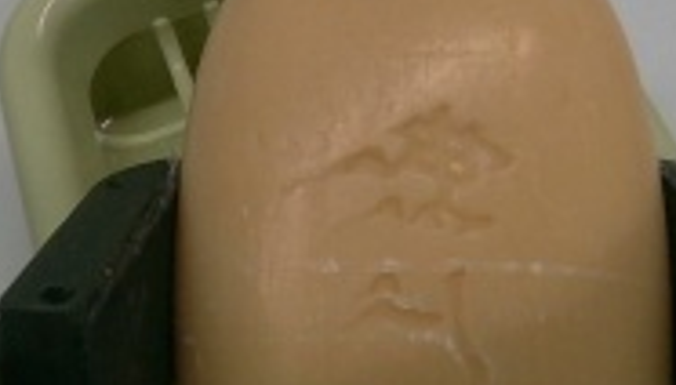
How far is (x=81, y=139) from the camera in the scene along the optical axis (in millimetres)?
117

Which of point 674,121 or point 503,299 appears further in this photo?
point 674,121

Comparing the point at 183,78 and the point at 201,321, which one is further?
the point at 183,78

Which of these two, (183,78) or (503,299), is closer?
(503,299)

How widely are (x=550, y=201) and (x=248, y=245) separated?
0.030 metres

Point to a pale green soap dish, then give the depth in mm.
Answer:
[89, 9], 122 mm

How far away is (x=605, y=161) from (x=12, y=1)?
0.411 ft

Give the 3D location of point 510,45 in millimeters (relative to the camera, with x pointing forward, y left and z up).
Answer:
(82, -18, 15)

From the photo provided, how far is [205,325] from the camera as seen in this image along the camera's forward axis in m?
0.080

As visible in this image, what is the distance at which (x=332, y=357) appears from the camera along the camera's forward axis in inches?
2.92

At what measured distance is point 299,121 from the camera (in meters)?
0.080

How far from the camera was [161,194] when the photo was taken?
0.289 feet

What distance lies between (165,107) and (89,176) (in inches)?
1.00

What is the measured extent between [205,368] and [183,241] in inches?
0.55

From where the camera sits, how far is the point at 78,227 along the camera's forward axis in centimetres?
8.0

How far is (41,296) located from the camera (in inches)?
2.69

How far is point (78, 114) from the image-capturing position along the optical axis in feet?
0.392

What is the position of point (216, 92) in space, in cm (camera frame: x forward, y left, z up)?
(8.6, 1.3, 1.1)
